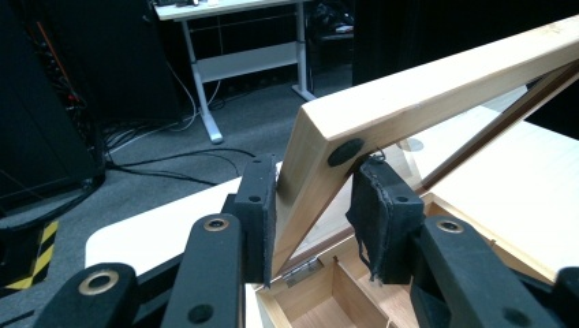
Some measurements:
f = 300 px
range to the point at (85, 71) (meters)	1.69
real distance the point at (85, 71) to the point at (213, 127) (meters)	0.78
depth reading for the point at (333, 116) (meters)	0.08
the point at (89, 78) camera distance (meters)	1.72
